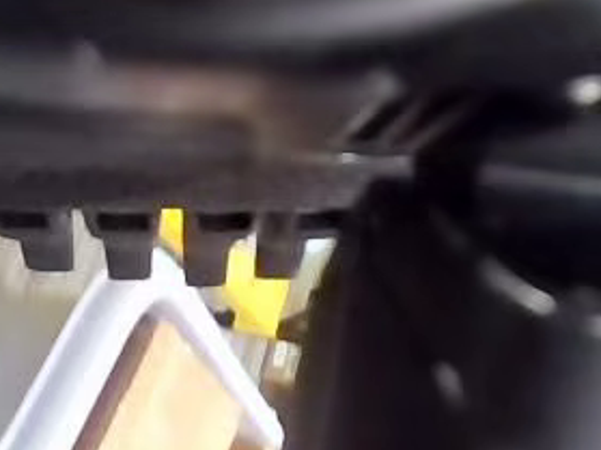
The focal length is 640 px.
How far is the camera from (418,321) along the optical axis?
56 mm

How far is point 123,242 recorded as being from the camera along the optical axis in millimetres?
109

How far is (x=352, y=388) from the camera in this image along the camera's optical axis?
0.061 meters

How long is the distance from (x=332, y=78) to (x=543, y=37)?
0.048 ft

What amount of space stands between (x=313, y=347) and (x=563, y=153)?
0.028 metres

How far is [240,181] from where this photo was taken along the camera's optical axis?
6.7 centimetres

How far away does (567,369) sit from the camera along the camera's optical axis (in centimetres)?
5.1

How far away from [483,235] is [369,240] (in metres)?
0.011

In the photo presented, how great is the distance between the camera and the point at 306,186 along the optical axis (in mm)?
69

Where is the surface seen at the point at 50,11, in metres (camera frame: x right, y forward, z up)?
(-0.018, 0.046, 0.015)

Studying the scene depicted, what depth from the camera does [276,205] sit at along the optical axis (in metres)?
0.076

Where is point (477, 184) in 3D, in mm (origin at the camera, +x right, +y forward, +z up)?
(14, 56, 3)

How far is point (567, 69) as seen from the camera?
0.055 meters

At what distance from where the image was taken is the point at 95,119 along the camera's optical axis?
5.3 centimetres

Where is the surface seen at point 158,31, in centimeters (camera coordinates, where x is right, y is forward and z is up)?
(-1.0, 4.8, 1.4)
